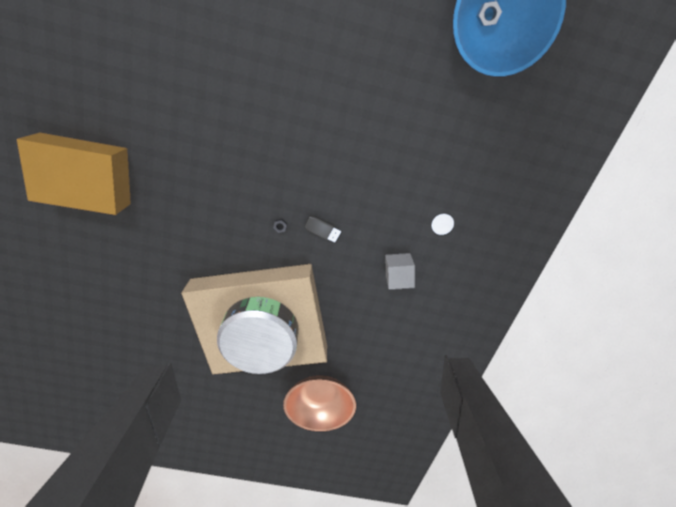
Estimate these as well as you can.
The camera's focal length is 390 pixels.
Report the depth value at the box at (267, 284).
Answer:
420 millimetres
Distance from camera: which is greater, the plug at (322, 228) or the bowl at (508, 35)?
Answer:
the plug
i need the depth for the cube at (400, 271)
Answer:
417 millimetres
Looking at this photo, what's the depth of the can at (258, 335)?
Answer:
407 millimetres
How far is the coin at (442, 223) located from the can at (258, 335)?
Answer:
228 millimetres
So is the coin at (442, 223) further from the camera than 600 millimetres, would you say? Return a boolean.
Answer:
false
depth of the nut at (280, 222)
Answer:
413 millimetres
